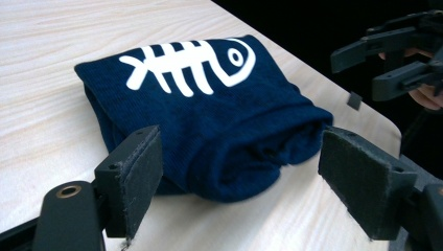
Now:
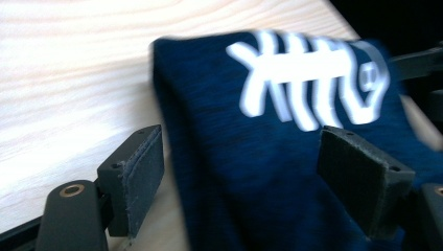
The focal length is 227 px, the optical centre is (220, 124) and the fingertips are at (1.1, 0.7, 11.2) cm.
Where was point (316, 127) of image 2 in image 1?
[193, 93]
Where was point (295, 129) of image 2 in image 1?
[180, 98]
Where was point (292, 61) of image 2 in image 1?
[168, 58]
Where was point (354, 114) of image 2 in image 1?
[225, 81]
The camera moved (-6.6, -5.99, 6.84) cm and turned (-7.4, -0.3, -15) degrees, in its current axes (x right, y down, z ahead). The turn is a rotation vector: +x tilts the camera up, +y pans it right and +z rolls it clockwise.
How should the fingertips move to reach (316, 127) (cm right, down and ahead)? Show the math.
Same point in image 1: (193, 93)
Lens distortion: small
With the camera's turn undone = (193, 93) rotated by (7.4, 0.3, 15) degrees = (207, 57)
Parallax in x = 207 - 316 = -109 px
Pixels from centre = 207 - 220 = -13 px
Depth = (focal length · move right - pixels from centre · move ahead) / parallax = (227 · (-6.6) - (-13) · 6.84) / (-109) = (-1498.2 - (-88.92)) / (-109) = -1409.28 / (-109) = 12.9 cm
Right of the camera = (x - centre x) · depth / focal length = (316 - 220) · 12.9 / 227 = 5.5 cm
Down from the camera = (y - centre y) · depth / focal length = (127 - 124) · 12.9 / 227 = 0.2 cm
Offset = (right, down, depth) - fingertips = (5.5, 0.2, 12.9) - (1.1, 0.7, 11.2) = (4.4, -0.5, 1.7) cm
Would the fingertips close on that exact spot? no
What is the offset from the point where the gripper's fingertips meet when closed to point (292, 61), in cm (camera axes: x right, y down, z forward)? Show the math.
Same point in image 1: (168, 58)
Lens distortion: small
With the camera's turn undone = (168, 58) rotated by (7.4, 0.3, 15) degrees = (190, 13)
Parallax in x = 190 - 292 = -102 px
Pixels from centre = 190 - 220 = -30 px
Depth = (focal length · move right - pixels from centre · move ahead) / parallax = (227 · (-6.6) - (-30) · 6.84) / (-102) = (-1498.2 - (-205.2)) / (-102) = -1293 / (-102) = 12.7 cm
Right of the camera = (x - centre x) · depth / focal length = (292 - 220) · 12.7 / 227 = 4.0 cm
Down from the camera = (y - centre y) · depth / focal length = (61 - 124) · 12.7 / 227 = -3.5 cm
Offset = (right, down, depth) - fingertips = (4.0, -3.5, 12.7) - (1.1, 0.7, 11.2) = (2.9, -4.2, 1.5) cm
Would the fingertips close on that exact spot? no
